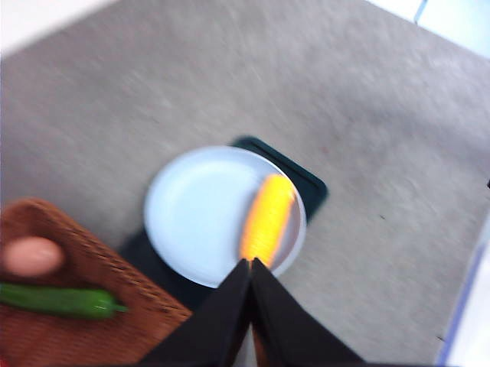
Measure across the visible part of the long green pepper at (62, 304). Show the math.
Real span ≈ 2.8 cm
Endpoints: (62, 316), (64, 288)
Span in pixels = √((64 − 62)² + (316 − 288)²) = 28 px
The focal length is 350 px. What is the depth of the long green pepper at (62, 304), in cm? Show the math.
Distance = focal length × real span / span in pixels = 350 × 2.8 / 28 = 35.0 cm
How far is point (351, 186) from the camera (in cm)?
53.2
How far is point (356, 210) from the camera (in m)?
0.509
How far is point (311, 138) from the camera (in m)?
0.579
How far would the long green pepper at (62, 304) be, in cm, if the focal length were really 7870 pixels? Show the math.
Distance = focal length × real span / span in pixels = 7870 × 2.8 / 28 = 787.0 cm
